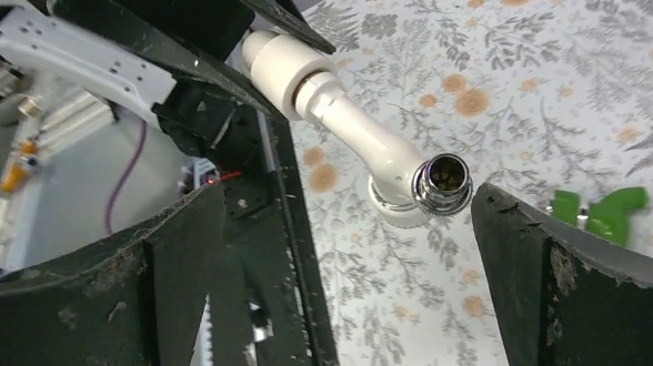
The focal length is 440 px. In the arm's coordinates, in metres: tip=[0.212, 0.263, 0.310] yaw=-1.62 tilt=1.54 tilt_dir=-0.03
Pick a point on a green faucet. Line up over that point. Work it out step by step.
Green faucet: pixel (605, 219)
Where the gripper would land: (479, 355)
Offset right in the image ≈ 0.127 m
Offset up in the image ≈ 0.090 m
Image right, in the arm's axes = (cos(yaw), sin(yaw)) = (cos(-1.62), sin(-1.62)) = (-0.049, -0.999)
Image up, in the arm's axes = (-sin(yaw), cos(yaw)) = (0.999, -0.049)
Move = offset right × image right + offset up × image up = 0.127 × (-0.049, -0.999) + 0.090 × (0.999, -0.049) = (0.084, -0.131) m
Goal = tip + move = (0.212, 0.263) + (0.084, -0.131) = (0.296, 0.132) m
Distance to move = √(0.084² + (-0.131)²) = 0.156 m
Lined up to begin with (within 0.02 m)? 0.156 ≥ 0.02, so no
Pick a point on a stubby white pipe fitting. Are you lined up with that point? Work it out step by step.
Stubby white pipe fitting: pixel (413, 187)
Where the gripper would land: (479, 355)
Offset right in the image ≈ 0.017 m, ignoring height (the point only appears left of the landing spot because of the viewpoint)
Offset up in the image ≈ 0.013 m
Image right, in the arm's axes = (cos(yaw), sin(yaw)) = (cos(-1.62), sin(-1.62)) = (-0.049, -0.999)
Image up, in the arm's axes = (-sin(yaw), cos(yaw)) = (0.999, -0.049)
Move = offset right × image right + offset up × image up = 0.017 × (-0.049, -0.999) + 0.013 × (0.999, -0.049) = (0.012, -0.018) m
Goal = tip + move = (0.212, 0.263) + (0.012, -0.018) = (0.224, 0.245) m
Distance to move = √(0.012² + (-0.018)²) = 0.022 m
Lined up (within 0.02 m)? 0.022 ≥ 0.02, so no
